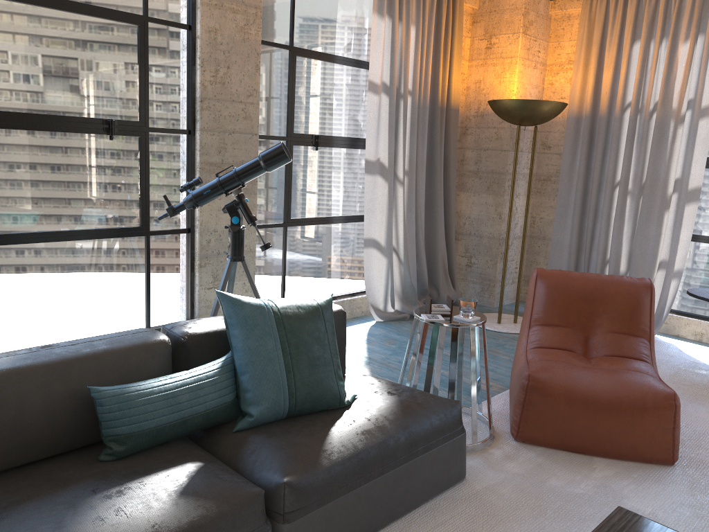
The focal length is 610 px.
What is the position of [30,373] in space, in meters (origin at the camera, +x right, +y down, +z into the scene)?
(-0.99, 0.33, 1.88)

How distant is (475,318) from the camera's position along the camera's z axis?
9.63 ft

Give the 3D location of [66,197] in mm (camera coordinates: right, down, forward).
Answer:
(-1592, -377, 3398)

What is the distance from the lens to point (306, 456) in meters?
2.05

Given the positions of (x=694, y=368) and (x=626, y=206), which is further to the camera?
(x=626, y=206)

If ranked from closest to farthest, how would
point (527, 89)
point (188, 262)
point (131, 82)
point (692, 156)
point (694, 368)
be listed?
1. point (131, 82)
2. point (188, 262)
3. point (694, 368)
4. point (692, 156)
5. point (527, 89)

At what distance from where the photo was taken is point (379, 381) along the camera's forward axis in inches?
107

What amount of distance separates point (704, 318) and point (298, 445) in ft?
13.9

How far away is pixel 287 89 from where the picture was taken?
4.36m

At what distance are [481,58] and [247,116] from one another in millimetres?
2573

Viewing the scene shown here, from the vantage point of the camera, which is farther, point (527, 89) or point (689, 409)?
point (527, 89)

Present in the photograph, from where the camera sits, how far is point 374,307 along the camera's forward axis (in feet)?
16.7

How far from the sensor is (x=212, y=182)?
336cm

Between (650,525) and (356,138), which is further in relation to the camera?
(356,138)

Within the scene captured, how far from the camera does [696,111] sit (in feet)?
15.4

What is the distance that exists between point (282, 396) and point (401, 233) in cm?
294

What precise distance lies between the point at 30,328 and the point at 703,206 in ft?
16.2

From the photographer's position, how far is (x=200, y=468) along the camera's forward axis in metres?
1.92

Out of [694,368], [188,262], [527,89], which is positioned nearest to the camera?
[188,262]

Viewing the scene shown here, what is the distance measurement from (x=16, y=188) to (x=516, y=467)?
2860 millimetres

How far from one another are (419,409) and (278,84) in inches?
106

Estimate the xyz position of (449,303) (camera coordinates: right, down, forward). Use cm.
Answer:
(47, 18, 303)

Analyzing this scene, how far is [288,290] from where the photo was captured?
184 inches
